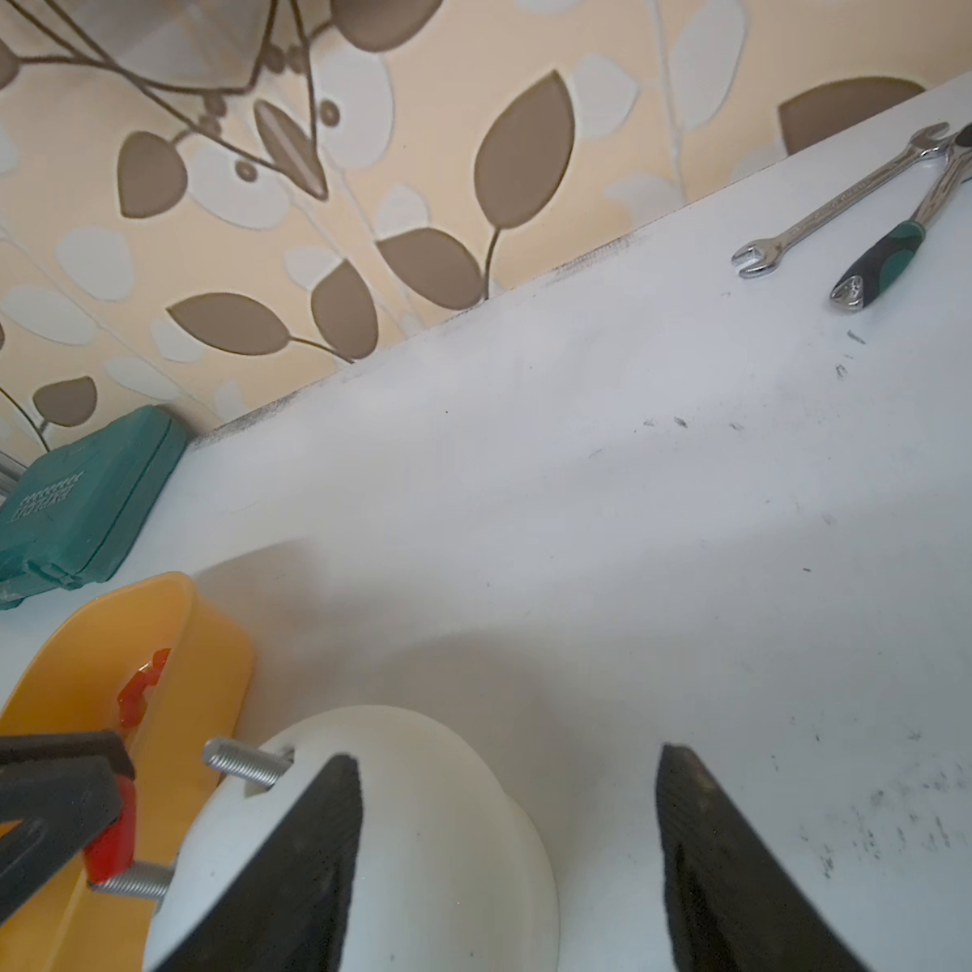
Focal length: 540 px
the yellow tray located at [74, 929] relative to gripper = left 0.18 metres / down 0.18 metres / forward 0.06 metres
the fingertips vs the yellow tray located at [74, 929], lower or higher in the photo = higher
